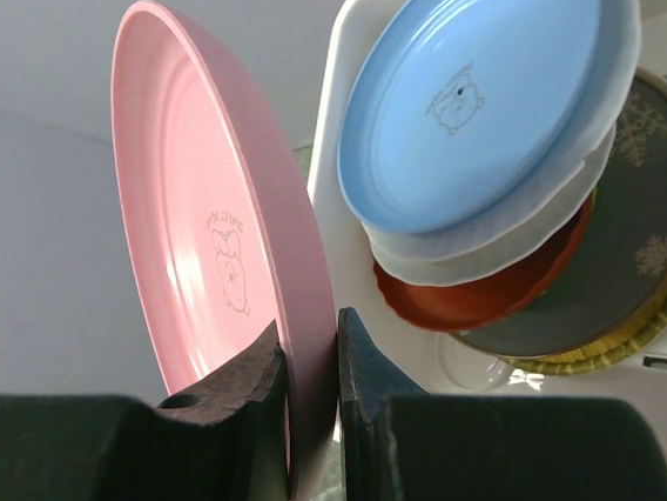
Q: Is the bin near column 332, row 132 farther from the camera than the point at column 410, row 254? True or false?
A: True
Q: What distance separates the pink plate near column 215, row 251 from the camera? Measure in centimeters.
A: 21.0 cm.
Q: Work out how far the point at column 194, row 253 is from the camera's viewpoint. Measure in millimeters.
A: 235 mm from the camera.
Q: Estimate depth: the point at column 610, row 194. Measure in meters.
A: Roughly 0.290 m.
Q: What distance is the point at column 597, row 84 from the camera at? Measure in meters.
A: It's about 0.221 m away.
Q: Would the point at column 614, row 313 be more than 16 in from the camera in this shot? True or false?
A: False
